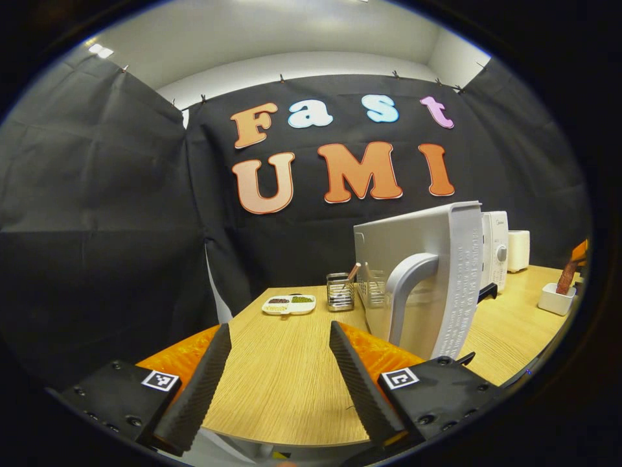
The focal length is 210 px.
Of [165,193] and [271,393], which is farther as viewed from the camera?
[165,193]

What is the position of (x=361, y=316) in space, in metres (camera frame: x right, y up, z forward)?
(0.142, -0.245, 0.496)

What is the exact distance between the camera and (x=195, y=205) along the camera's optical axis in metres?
0.926

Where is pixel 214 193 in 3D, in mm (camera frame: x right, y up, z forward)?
(-493, 240, 975)

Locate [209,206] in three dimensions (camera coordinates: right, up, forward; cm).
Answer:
(-51.5, 16.1, 96.2)

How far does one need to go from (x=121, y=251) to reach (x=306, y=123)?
3.378 feet

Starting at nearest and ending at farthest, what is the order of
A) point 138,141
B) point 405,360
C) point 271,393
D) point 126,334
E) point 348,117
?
point 405,360 < point 271,393 < point 126,334 < point 138,141 < point 348,117

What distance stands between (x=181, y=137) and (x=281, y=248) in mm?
928

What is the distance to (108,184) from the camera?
416mm

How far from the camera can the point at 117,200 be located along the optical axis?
1.496 feet

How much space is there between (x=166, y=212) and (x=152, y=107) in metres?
0.696

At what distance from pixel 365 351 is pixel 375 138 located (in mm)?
1027

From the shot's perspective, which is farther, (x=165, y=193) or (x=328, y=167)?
(x=328, y=167)

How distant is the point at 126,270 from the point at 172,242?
274mm

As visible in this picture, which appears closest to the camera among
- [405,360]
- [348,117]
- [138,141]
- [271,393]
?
[405,360]

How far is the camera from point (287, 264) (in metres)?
0.945

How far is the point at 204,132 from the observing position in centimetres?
96.9

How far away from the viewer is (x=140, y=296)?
1.627ft

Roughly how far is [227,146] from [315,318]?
1008 millimetres

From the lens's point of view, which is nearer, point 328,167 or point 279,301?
point 279,301

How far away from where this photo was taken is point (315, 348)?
345 mm

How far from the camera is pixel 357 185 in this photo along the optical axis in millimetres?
892

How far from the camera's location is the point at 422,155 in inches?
33.53
